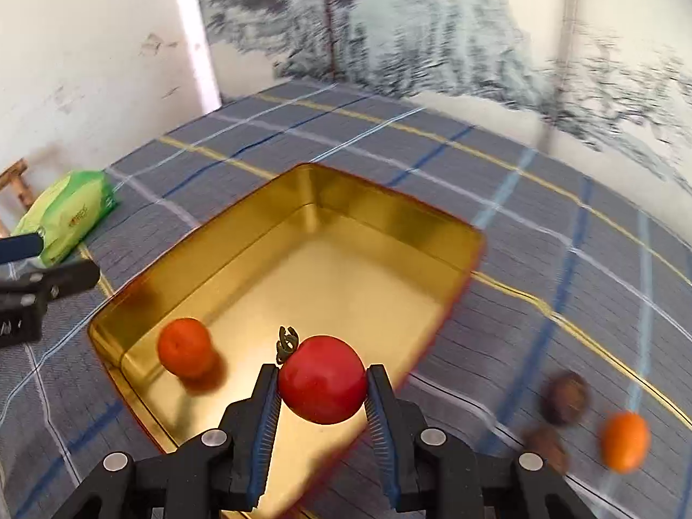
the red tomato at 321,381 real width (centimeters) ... 2.9
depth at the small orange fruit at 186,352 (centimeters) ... 19.2
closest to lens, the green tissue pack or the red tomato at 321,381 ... red tomato
